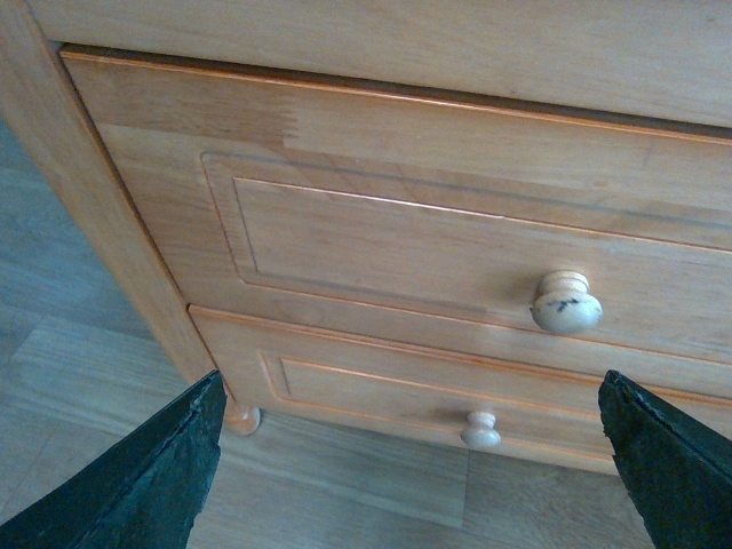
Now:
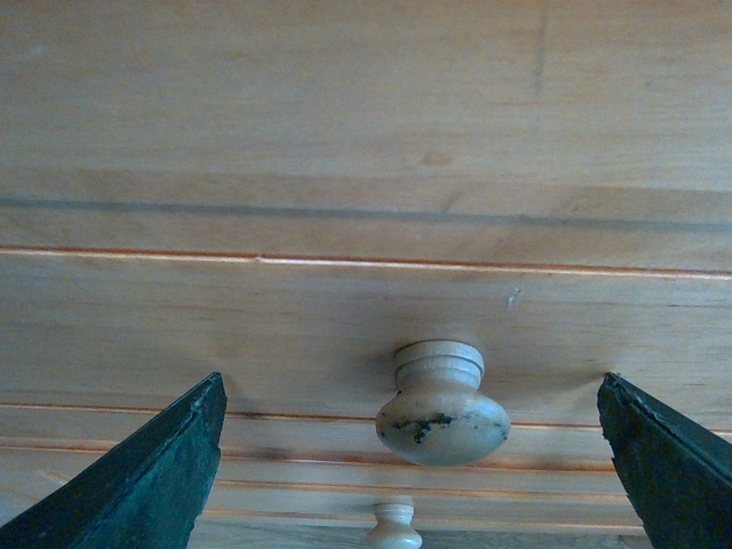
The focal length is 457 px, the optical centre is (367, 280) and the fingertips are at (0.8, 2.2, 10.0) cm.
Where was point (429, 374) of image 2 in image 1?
[562, 285]
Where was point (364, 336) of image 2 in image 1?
[533, 264]
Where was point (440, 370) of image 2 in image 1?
[568, 283]
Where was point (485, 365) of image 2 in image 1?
[588, 289]
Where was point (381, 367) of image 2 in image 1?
[531, 285]
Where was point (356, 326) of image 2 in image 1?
[531, 258]
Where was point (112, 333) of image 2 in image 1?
[402, 248]
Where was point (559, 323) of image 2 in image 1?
[632, 267]
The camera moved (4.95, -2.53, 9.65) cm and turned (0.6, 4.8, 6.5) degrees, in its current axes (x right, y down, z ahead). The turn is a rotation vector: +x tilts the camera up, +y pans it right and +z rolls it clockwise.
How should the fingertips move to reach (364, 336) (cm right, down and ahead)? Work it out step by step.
Match in image 1: (533, 264)
Lens distortion: small
Corrected for the turn = (533, 264) rotated by (-0.6, -4.8, -6.5) degrees = (488, 253)
Disparity in x = 488 - 364 = 124 px
Pixels from centre = 488 - 367 = 121 px
Depth = (focal length × move right - pixels from centre × move ahead) / disparity = (457 × 4.95 - 121 × 9.65) / 124 = (2262.15 - 1167.65) / 124 = 1094.5 / 124 = 8.8 cm
Right of the camera = (x - centre x) × depth / focal length = (364 - 367) × 8.8 / 457 = -0.1 cm
Down from the camera = (y - centre y) × depth / focal length = (336 - 280) × 8.8 / 457 = 1.1 cm
Offset = (right, down, depth) - fingertips = (-0.1, 1.1, 8.8) - (0.8, 2.2, 10.0) = (-0.9, -1.1, -1.2) cm
Is that point where the fingertips would close? maybe
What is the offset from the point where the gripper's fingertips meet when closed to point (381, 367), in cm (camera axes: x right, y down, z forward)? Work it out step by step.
Match in image 1: (531, 285)
Lens distortion: small
Corrected for the turn = (531, 285) rotated by (-0.6, -4.8, -6.5) degrees = (489, 274)
Disparity in x = 489 - 381 = 108 px
Pixels from centre = 489 - 367 = 122 px
Depth = (focal length × move right - pixels from centre × move ahead) / disparity = (457 × 4.95 - 122 × 9.65) / 108 = (2262.15 - 1177.3) / 108 = 1084.85 / 108 = 10.0 cm
Right of the camera = (x - centre x) × depth / focal length = (381 - 367) × 10.0 / 457 = 0.3 cm
Down from the camera = (y - centre y) × depth / focal length = (367 - 280) × 10.0 / 457 = 1.9 cm
Offset = (right, down, depth) - fingertips = (0.3, 1.9, 10.0) - (0.8, 2.2, 10.0) = (-0.5, -0.3, 0.0) cm
Is that point where the fingertips would close? yes
